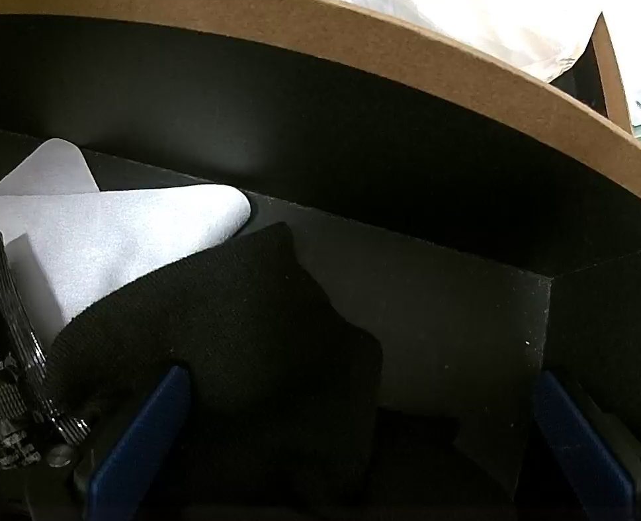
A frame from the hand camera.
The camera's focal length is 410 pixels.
- camera-to-point at x=190, y=295 distance: 10.5 cm
- camera range to the point at x=341, y=155: 9.5 cm
- the point at x=225, y=138 vs the point at x=125, y=422 farther: the point at x=225, y=138
- the point at x=511, y=352 or the point at x=215, y=51 in front: the point at x=215, y=51
- the point at x=120, y=398 observed depth: 9.3 cm
